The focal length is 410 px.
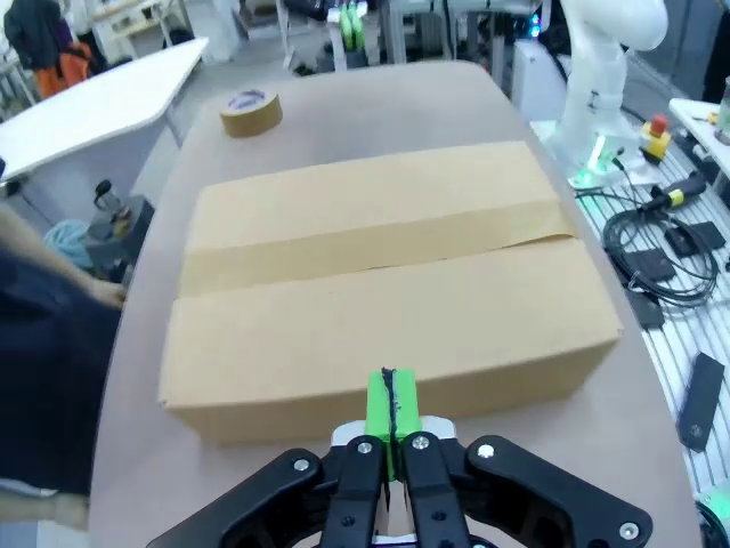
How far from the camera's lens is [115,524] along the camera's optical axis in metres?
0.302

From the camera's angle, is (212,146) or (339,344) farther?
(212,146)

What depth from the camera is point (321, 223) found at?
0.366 m

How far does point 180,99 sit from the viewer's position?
116.84 inches

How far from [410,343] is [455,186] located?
171 mm

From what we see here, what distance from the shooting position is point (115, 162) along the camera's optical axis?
2454mm

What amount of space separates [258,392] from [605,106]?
2.412 feet

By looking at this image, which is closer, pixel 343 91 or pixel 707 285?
pixel 707 285

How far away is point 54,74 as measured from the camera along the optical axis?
2.784 meters

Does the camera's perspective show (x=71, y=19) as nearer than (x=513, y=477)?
No

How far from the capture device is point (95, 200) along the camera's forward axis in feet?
4.239

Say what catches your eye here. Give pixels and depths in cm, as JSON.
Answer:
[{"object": "sealed cardboard box", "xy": [376, 287], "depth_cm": 31.5}, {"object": "desk", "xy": [126, 376], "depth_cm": 40.4}]

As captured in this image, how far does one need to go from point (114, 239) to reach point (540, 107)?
6.728ft

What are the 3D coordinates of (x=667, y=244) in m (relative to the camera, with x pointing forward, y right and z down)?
(0.610, 0.558, -0.063)

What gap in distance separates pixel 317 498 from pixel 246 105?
0.706m

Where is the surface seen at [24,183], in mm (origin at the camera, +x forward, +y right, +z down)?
(2575, -2874, -815)

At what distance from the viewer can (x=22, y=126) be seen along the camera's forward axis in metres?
1.082

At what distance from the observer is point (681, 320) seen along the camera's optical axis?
0.519 meters
